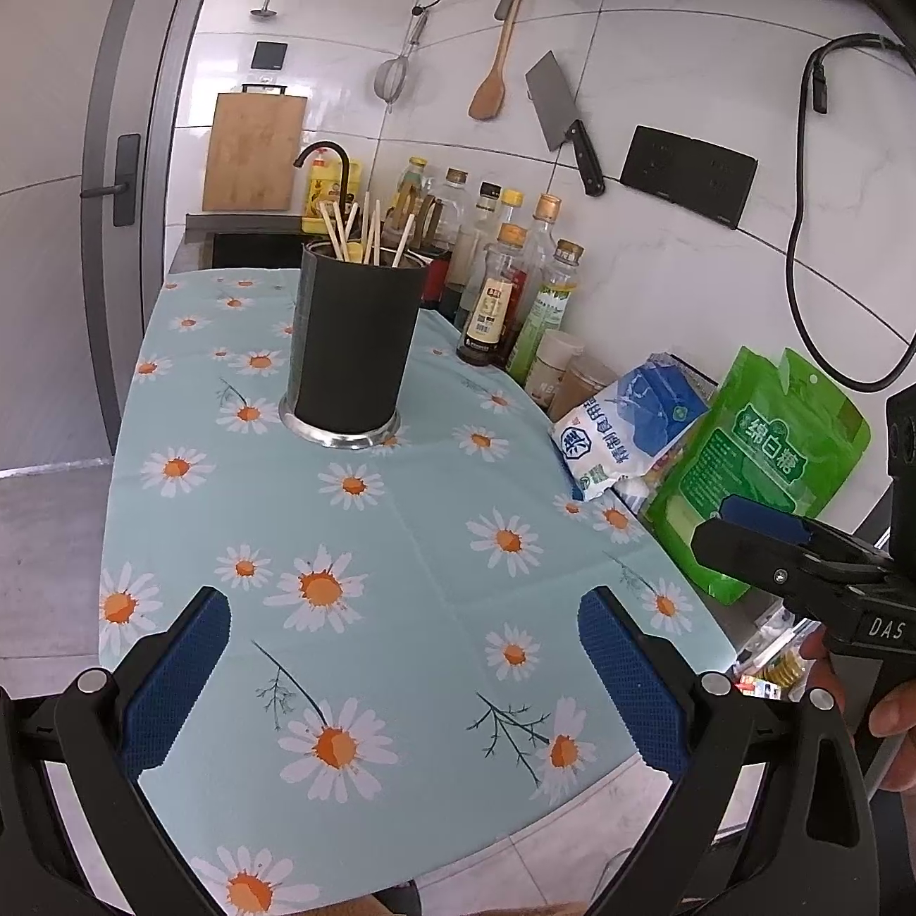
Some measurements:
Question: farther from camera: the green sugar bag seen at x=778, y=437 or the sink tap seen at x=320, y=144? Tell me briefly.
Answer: That's the sink tap.

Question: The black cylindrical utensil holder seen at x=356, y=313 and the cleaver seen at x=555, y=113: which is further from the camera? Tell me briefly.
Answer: I'd go with the cleaver.

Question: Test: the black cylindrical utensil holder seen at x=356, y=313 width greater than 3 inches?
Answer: yes

